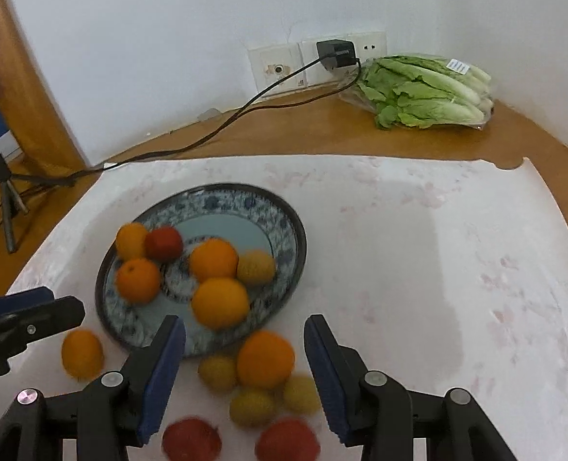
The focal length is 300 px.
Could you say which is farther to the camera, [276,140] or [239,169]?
[276,140]

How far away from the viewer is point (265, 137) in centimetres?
39.0

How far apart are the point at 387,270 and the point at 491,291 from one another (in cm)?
8.4

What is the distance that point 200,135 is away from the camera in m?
0.435

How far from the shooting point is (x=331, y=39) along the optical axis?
43.2 cm

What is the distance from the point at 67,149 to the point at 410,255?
52.2 centimetres

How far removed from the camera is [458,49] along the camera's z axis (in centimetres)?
45.4

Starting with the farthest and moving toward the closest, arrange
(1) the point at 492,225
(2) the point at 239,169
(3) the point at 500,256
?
(2) the point at 239,169, (1) the point at 492,225, (3) the point at 500,256

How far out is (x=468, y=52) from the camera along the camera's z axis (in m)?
0.432

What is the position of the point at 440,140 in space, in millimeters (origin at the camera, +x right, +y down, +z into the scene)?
(201, -114, 331)

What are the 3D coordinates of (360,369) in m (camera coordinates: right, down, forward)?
(0.025, 0.042, 0.084)

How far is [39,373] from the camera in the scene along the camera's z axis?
0.171 m

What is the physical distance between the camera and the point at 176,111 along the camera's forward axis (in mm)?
454

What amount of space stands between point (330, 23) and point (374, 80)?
0.540 feet

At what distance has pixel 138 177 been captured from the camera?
0.369 metres

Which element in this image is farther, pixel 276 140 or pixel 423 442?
pixel 276 140

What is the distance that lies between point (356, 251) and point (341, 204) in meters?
0.055

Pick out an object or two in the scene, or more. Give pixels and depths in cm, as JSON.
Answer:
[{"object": "white floral tablecloth", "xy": [439, 287], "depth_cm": 19.1}, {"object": "round blue-patterned ceramic plate", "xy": [284, 220], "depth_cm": 24.1}]
